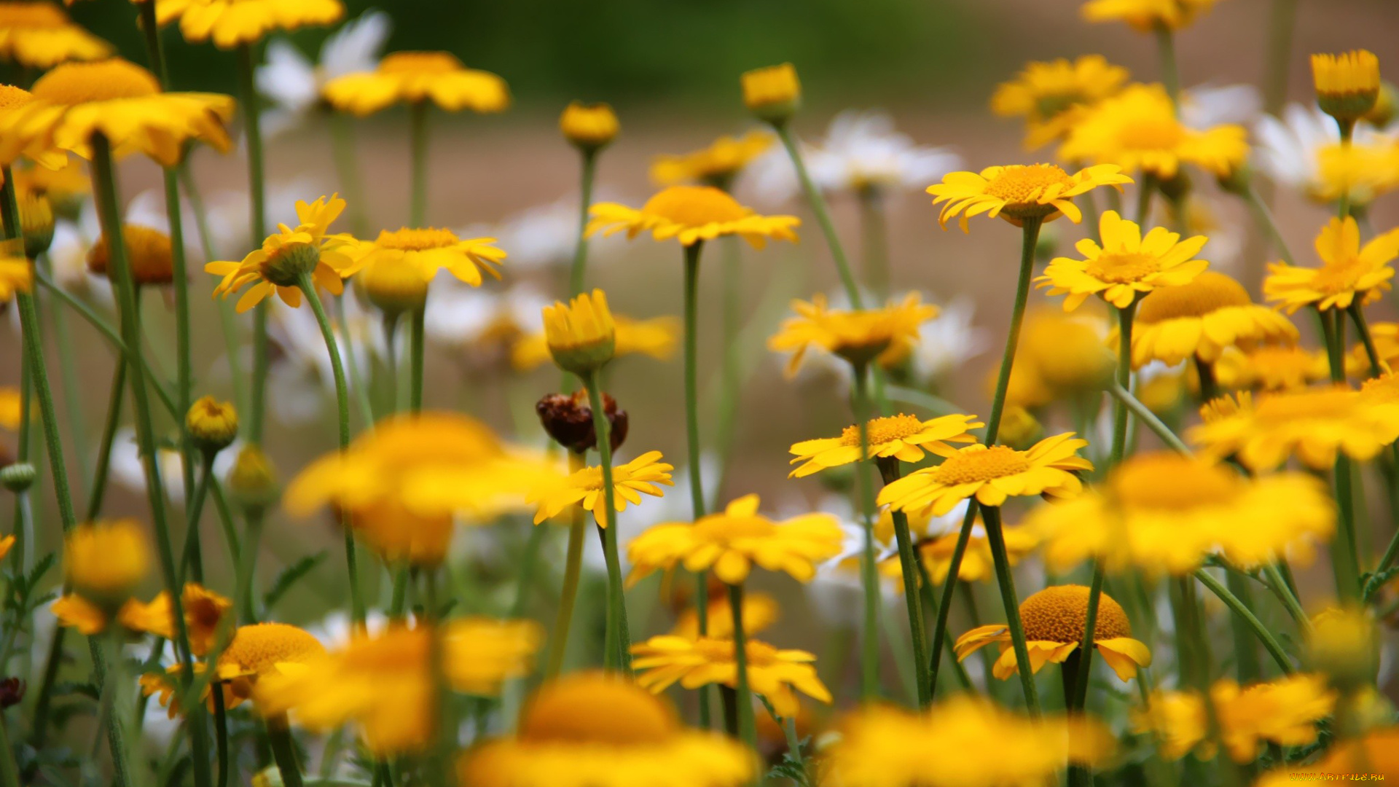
Input: From the image, estimate how long the yellow bloom with dark center at 1187,517 really is. A rough figure will do.
Output: 0.04 metres
Input: Which is further into the scene, the flower center disc at 981,465 or the yellow bloom with dark center at 1187,517?
Output: The flower center disc
Input: how far away is the green stem at 343,436 from the camera in this shot
A rough figure will do.
Output: 0.32 metres
